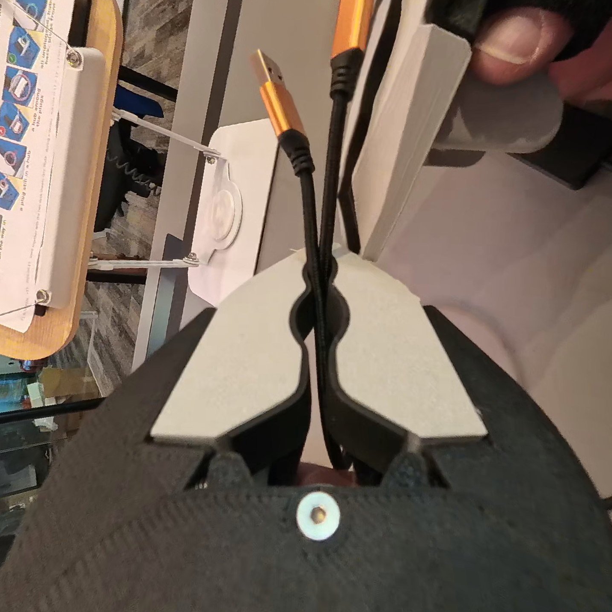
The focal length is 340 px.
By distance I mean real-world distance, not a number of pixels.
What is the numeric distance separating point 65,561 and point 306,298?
0.069 metres

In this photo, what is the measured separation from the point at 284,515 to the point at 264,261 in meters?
0.331

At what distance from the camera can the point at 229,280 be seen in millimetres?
419

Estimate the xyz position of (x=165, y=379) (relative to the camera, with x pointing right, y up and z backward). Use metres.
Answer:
(-0.030, -0.015, -0.077)

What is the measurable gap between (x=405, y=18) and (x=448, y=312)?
0.163 meters

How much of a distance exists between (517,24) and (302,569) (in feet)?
0.401

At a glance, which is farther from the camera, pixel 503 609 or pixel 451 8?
pixel 451 8

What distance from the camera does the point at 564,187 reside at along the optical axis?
6.59 inches

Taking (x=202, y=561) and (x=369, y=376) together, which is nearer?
(x=202, y=561)

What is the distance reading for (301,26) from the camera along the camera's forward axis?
1.072 ft

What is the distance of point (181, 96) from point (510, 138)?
0.617 m

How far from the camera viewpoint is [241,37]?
1.364ft

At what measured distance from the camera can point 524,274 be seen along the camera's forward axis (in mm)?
183

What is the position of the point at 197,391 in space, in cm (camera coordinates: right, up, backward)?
(-2.2, -1.7, -7.4)

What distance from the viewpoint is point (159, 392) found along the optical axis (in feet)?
0.244

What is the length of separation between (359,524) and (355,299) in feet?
0.184

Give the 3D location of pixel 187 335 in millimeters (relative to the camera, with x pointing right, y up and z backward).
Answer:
(-29, -6, -88)

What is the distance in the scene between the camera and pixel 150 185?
6.105 ft

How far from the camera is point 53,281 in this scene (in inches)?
11.74

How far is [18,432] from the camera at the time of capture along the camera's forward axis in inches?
172.28
